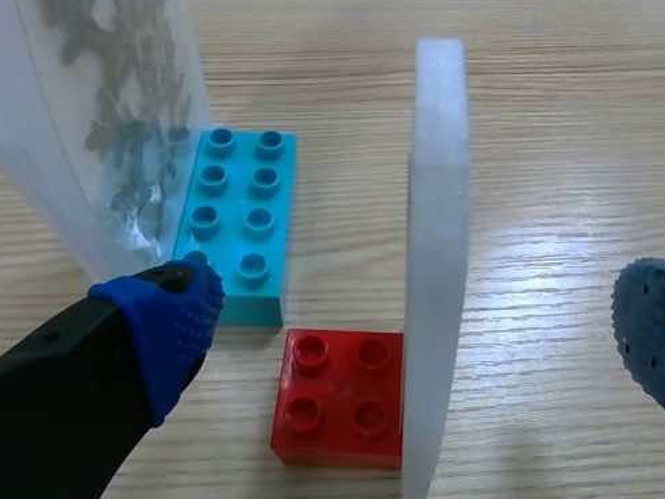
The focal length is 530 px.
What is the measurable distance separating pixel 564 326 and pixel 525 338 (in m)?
0.014

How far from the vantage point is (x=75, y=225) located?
109mm

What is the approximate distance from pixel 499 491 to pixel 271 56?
0.195 m

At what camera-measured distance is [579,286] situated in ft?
0.555

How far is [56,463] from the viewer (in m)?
0.077

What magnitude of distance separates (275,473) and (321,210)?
0.089m

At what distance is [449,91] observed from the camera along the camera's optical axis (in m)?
0.062

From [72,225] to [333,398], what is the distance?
0.234 ft

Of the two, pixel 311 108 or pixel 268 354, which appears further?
pixel 311 108

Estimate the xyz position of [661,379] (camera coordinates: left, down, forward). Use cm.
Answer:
(-6.1, 2.4, 9.4)

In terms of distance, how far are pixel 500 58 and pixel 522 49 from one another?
0.043 ft

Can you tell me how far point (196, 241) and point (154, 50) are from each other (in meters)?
0.054

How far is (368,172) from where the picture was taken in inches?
7.87

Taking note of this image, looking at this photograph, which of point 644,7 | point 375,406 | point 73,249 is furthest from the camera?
point 644,7

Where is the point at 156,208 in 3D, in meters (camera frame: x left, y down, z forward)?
(0.047, -0.011, 0.149)

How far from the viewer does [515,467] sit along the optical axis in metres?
0.139

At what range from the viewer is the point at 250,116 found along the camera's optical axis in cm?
21.9

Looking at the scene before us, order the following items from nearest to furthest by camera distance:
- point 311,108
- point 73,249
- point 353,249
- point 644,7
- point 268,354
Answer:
point 73,249, point 268,354, point 353,249, point 311,108, point 644,7

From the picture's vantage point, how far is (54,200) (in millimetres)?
102

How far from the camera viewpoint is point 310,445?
129mm

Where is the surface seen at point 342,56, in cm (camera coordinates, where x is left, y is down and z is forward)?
(-0.5, -8.6, 23.8)

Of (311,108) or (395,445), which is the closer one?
(395,445)

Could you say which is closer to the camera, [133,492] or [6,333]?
[133,492]
